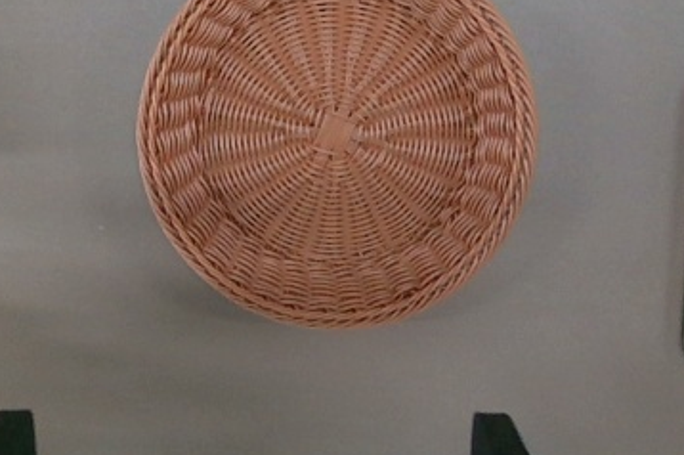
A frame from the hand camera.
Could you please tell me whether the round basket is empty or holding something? The round basket is empty.
I need to center on the basket at pixel (337,129). Shift left or right? right
How much more forward travel do the fingers need to be level with the basket at pixel (337,129)? [centimetres] Leave out the unit. 43.2
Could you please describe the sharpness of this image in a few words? Slightly soft and low resolution.
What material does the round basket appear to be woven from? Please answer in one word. Wicker
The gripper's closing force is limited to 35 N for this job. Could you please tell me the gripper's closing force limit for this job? The closing force limit is 35 N.
